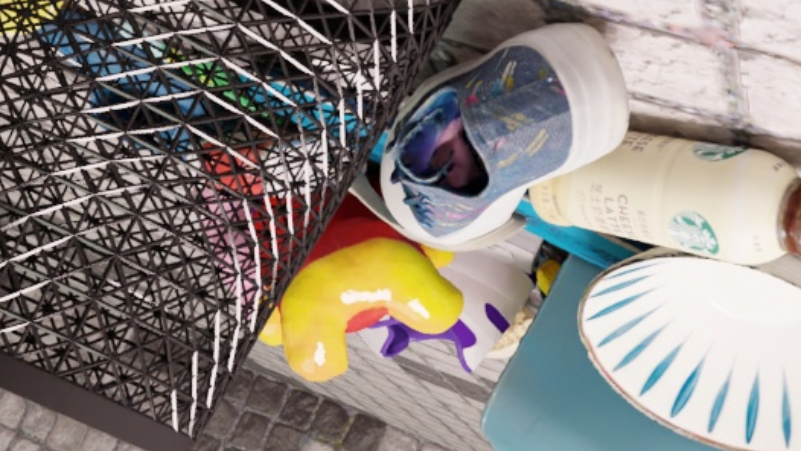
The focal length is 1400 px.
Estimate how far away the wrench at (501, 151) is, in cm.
84.0
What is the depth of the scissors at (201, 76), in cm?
91.2
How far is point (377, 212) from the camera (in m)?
0.83
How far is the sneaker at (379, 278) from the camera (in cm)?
110.5
